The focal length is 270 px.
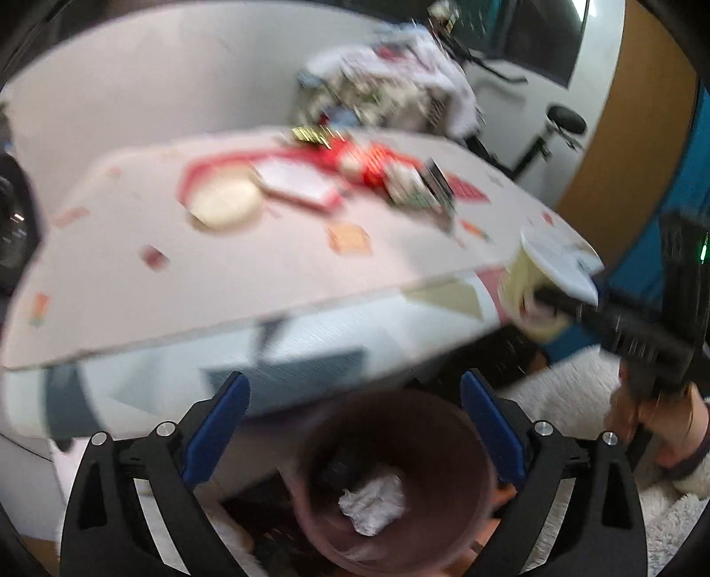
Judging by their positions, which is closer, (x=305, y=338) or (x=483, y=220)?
(x=305, y=338)

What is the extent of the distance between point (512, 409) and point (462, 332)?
168 mm

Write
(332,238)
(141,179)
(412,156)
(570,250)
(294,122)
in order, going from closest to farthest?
(332,238)
(141,179)
(570,250)
(412,156)
(294,122)

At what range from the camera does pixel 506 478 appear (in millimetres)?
61

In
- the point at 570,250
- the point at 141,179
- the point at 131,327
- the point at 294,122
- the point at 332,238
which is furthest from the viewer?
the point at 294,122

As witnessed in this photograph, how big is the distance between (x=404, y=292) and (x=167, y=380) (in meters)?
0.21

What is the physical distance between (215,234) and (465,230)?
30.8cm

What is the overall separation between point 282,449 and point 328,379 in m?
0.49

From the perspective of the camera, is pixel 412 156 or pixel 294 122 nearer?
pixel 412 156

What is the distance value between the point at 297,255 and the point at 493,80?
5.542 feet

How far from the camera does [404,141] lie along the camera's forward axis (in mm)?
595

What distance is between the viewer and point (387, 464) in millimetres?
452

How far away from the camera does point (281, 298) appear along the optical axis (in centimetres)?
21.5

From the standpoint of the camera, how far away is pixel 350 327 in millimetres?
212

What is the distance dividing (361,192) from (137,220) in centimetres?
29.8

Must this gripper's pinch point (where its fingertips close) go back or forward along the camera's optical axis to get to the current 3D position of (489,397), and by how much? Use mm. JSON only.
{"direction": "back", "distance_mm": 44}

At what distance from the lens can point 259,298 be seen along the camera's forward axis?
21.1 centimetres

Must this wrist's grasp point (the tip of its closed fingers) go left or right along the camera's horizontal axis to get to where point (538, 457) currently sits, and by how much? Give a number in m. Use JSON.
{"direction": "right", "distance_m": 0.053}

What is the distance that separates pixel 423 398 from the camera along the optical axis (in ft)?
1.13

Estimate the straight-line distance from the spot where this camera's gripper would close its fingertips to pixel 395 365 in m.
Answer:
0.09

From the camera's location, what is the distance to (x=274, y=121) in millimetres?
1088

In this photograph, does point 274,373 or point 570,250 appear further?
point 570,250

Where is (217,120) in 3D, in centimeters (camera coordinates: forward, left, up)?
(90.5, 59.3, 76.2)

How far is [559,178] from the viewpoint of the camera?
3.415 ft

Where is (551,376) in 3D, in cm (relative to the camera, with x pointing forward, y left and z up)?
(31.3, -29.4, -12.0)

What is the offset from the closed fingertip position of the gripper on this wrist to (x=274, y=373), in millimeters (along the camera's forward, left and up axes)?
(47, 54, -20)

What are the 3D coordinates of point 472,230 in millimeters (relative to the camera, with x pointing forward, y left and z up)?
(344, -164, 89)
